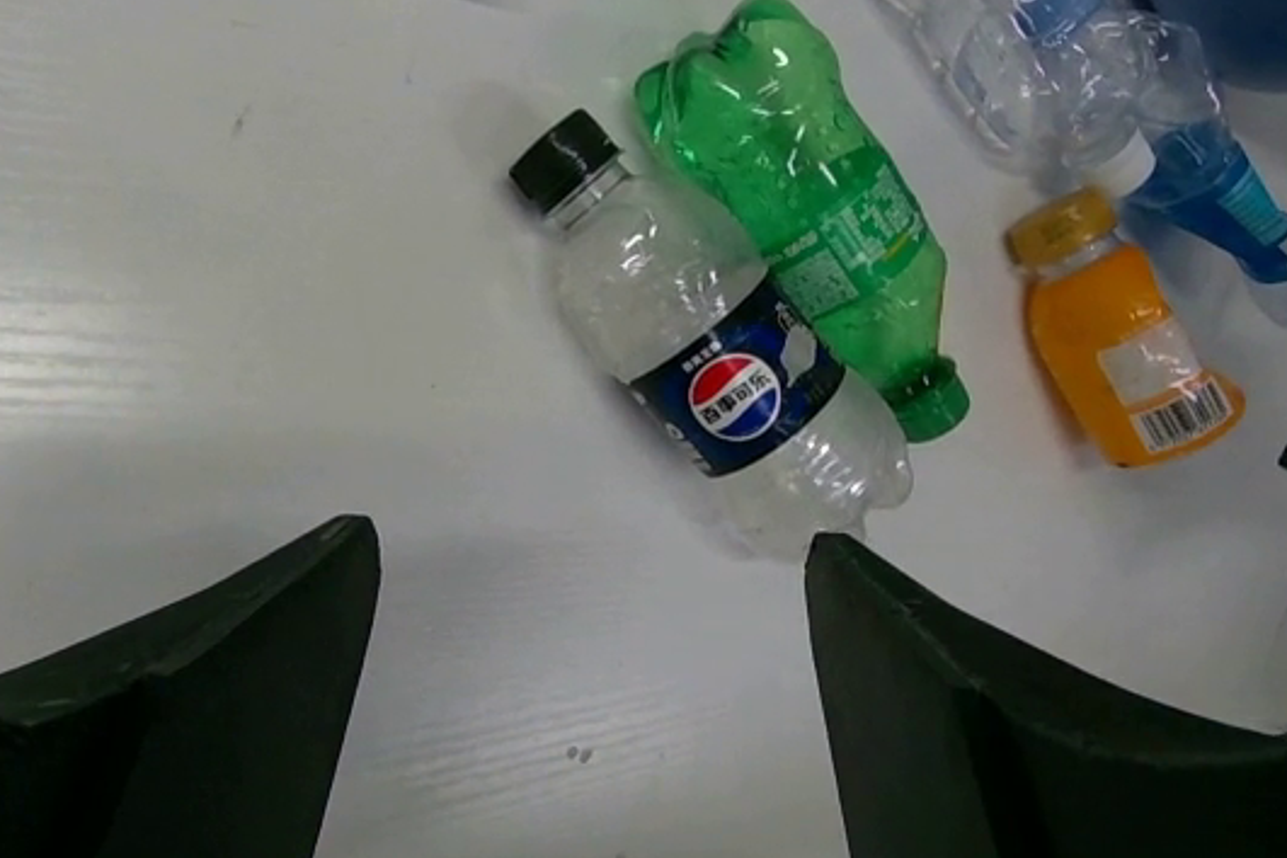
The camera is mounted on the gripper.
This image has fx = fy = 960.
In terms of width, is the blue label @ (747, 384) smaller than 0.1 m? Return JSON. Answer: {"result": true}
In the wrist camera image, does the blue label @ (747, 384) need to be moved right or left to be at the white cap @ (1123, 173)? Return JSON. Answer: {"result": "right"}
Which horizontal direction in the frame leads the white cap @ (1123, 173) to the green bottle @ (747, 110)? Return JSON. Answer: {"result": "left"}
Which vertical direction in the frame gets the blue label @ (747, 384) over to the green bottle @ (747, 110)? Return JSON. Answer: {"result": "up"}
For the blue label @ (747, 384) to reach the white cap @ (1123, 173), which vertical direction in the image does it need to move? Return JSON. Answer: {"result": "up"}
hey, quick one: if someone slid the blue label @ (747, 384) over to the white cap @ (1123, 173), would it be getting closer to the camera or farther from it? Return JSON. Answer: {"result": "farther"}
